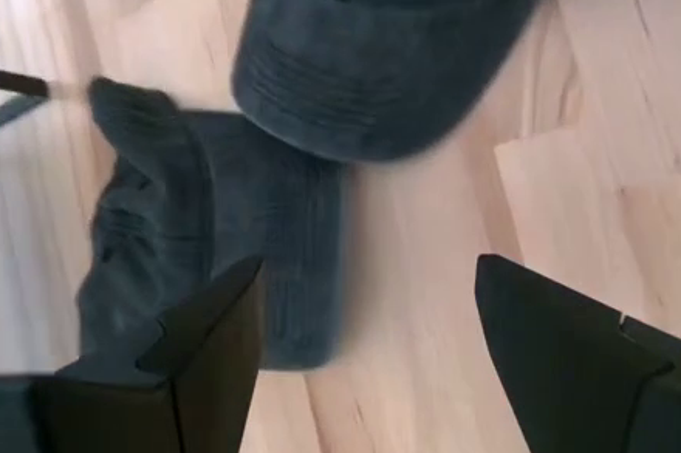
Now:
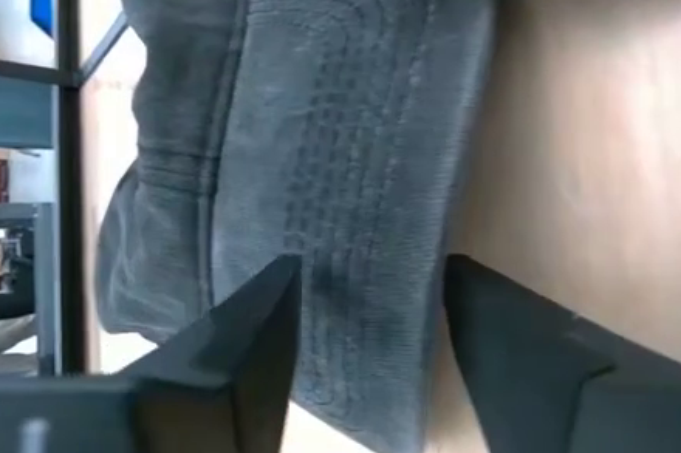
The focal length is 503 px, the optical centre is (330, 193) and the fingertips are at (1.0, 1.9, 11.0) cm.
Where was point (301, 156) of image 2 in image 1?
[267, 234]
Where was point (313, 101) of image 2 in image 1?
[271, 209]
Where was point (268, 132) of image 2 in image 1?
[244, 223]
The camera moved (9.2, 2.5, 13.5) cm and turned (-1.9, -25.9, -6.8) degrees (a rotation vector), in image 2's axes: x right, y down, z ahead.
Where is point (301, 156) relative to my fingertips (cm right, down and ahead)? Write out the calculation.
Match in image 1: (267, 234)
Lens distortion: small
Without the rotation = (267, 234) rotated by (1.9, 25.9, 6.8) degrees = (496, 225)
Parallax in x = 496 − 301 = 195 px
Pixels from centre = 496 − 330 = 166 px
Depth = (focal length × move right − pixels from centre × move ahead) / parallax = (503 × 9.2 − 166 × 13.5) / 195 = (4627.6 − 2241) / 195 = 2386.6 / 195 = 12.2 cm
Right of the camera = (x − centre x) × depth / focal length = (301 − 330) × 12.2 / 503 = -0.7 cm
Down from the camera = (y − centre y) × depth / focal length = (156 − 193) × 12.2 / 503 = -0.9 cm
Offset = (right, down, depth) − fingertips = (-0.7, -0.9, 12.2) − (1.0, 1.9, 11.0) = (-1.7, -2.8, 1.2) cm
Is that point where the fingertips would close? no
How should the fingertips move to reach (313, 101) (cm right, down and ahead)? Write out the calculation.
Match in image 1: (271, 209)
Lens distortion: small
Without the rotation = (271, 209) rotated by (1.9, 25.9, 6.8) degrees = (504, 199)
Parallax in x = 504 − 313 = 191 px
Pixels from centre = 504 − 330 = 174 px
Depth = (focal length × move right − pixels from centre × move ahead) / parallax = (503 × 9.2 − 174 × 13.5) / 191 = (4627.6 − 2349) / 191 = 2278.6 / 191 = 11.9 cm
Right of the camera = (x − centre x) × depth / focal length = (313 − 330) × 11.9 / 503 = -0.4 cm
Down from the camera = (y − centre y) × depth / focal length = (101 − 193) × 11.9 / 503 = -2.2 cm
Offset = (right, down, depth) − fingertips = (-0.4, -2.2, 11.9) − (1.0, 1.9, 11.0) = (-1.4, -4.1, 0.9) cm
Is that point where the fingertips would close? no
